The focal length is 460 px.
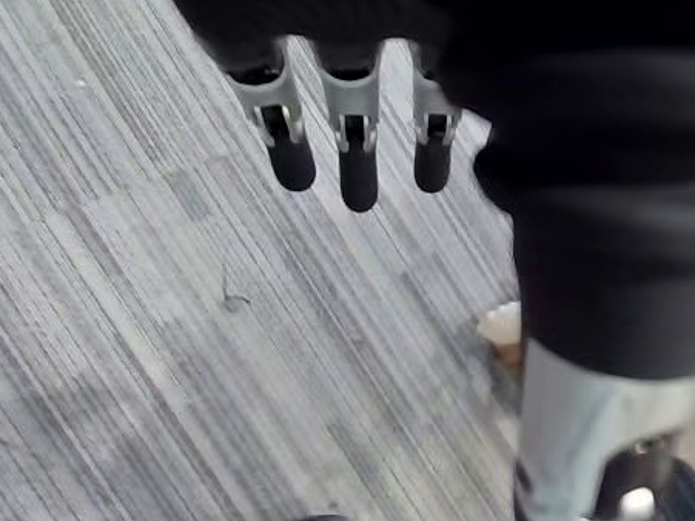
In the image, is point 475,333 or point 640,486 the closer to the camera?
point 640,486

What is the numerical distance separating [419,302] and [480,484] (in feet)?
0.978

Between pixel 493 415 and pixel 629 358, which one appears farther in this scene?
pixel 493 415

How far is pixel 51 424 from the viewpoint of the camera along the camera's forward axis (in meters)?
0.539

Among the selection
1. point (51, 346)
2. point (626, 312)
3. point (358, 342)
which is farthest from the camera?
point (358, 342)

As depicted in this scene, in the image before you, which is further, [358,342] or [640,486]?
[358,342]

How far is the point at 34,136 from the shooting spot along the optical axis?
60.1cm

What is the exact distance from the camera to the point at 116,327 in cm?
58.3

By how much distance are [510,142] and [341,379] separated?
0.632 meters

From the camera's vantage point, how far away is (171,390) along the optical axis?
587 mm

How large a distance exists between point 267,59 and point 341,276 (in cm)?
59.9

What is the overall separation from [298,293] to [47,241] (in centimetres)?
29.4

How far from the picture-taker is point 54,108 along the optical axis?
0.617m

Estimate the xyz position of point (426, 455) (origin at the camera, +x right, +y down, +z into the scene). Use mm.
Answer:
(119, 292, 684)

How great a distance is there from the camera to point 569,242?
59 millimetres

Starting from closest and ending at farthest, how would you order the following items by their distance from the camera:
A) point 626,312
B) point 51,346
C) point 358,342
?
point 626,312 < point 51,346 < point 358,342

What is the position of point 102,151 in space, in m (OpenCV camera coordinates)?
(-0.299, -0.134, 0.624)

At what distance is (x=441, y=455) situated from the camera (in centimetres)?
69.2

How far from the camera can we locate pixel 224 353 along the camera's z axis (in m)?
0.618

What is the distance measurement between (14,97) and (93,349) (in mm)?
311

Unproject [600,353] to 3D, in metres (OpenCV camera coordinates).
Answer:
(0.037, 0.014, 0.064)

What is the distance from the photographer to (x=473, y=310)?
778mm

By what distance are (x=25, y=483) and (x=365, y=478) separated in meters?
0.382
